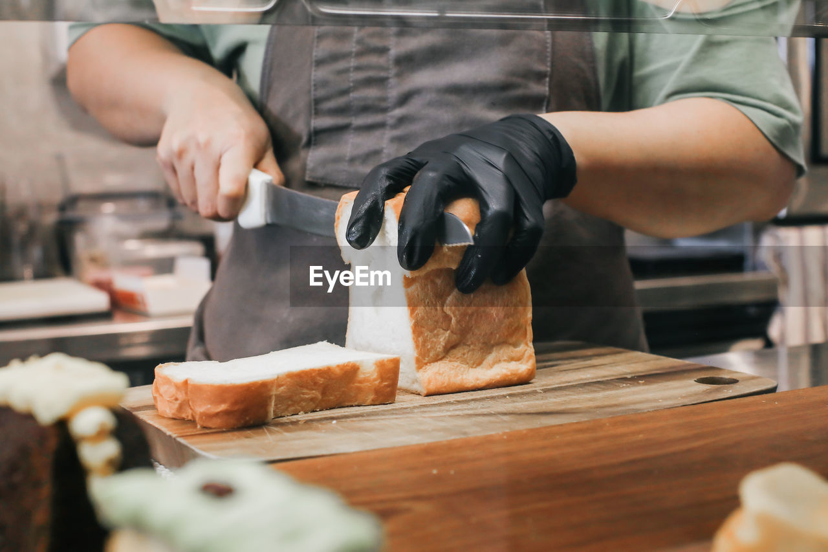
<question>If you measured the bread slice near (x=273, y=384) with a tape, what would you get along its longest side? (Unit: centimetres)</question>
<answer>Roughly 12.5 centimetres.</answer>
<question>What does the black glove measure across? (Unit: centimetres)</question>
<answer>Roughly 8.3 centimetres.</answer>
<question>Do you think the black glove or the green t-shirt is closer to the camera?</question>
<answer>The black glove.</answer>
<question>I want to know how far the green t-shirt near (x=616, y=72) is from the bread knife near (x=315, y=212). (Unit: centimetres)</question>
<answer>Roughly 23.6 centimetres.</answer>
